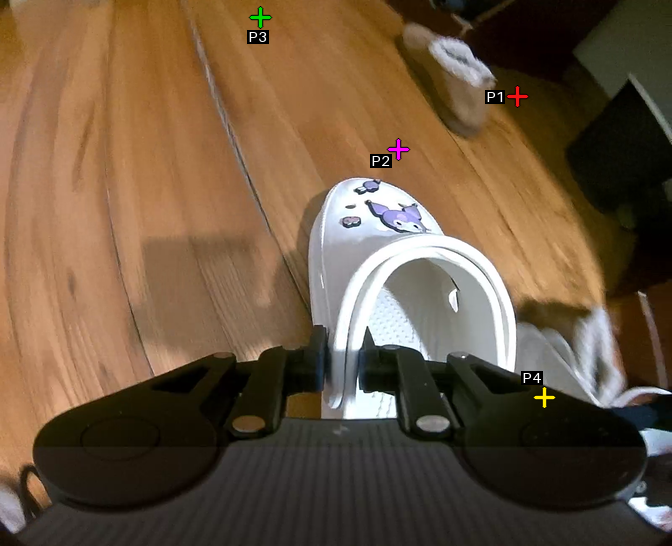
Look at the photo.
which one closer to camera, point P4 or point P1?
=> Point P4 is closest.
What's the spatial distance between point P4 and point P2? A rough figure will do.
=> roughly 34 centimeters
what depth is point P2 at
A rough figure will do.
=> Depth: 35 centimeters.
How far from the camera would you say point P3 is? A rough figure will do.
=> Close to 36 centimeters.
